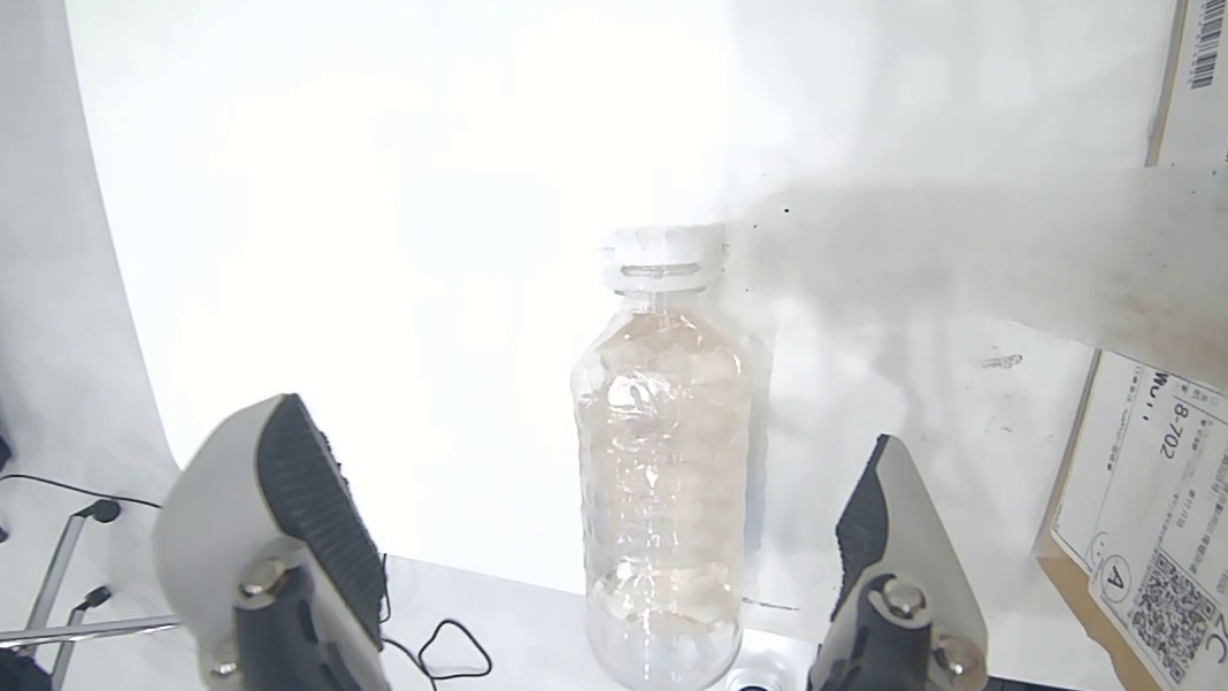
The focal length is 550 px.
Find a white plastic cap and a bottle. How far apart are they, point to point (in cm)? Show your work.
White plastic cap: pixel (639, 258), depth ≈ 18.2 cm
Bottle: pixel (659, 389), depth ≈ 19.2 cm
Gap in the image plane ≈ 4.4 cm
Depth gap = 19.2 − 18.2 = 1.0 cm
Distance = √(gap in the image plane² + depth gap²) = √(4.4² + 1.0²) = 4.5 cm
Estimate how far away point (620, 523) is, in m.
0.210
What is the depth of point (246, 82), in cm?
23.4
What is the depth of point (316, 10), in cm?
21.5
